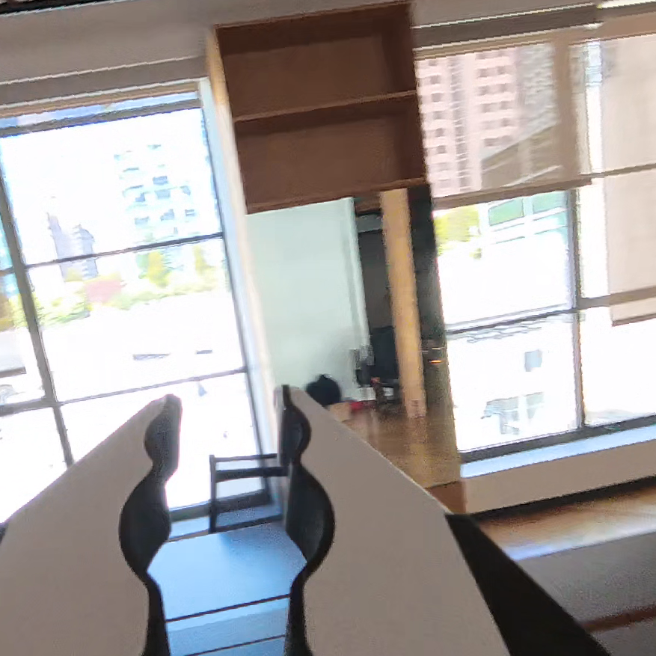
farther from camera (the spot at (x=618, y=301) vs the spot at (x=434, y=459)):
the spot at (x=618, y=301)
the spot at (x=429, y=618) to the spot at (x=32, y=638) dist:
5 cm
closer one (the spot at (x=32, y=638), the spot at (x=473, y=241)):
the spot at (x=32, y=638)
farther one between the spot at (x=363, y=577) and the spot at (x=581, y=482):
the spot at (x=581, y=482)
